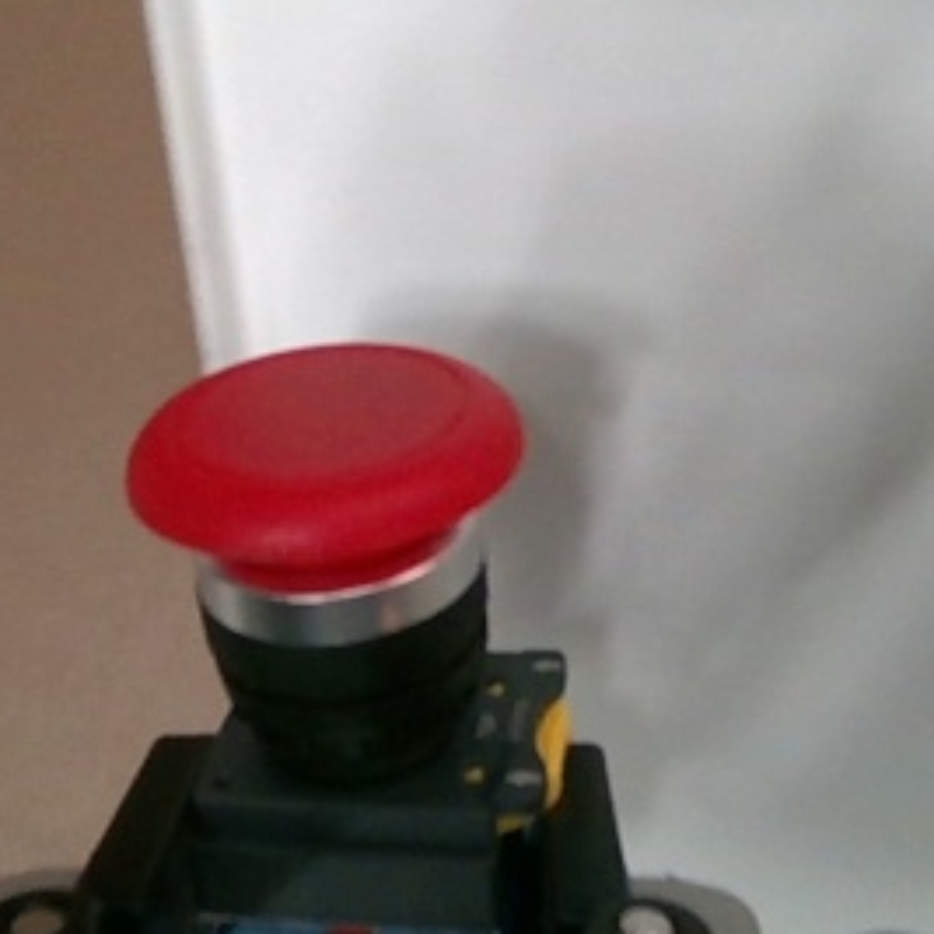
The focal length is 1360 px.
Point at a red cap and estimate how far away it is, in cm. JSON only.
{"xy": [313, 467], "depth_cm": 12.5}
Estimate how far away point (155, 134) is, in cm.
33.0
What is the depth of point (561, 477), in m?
0.245
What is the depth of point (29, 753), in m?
0.416
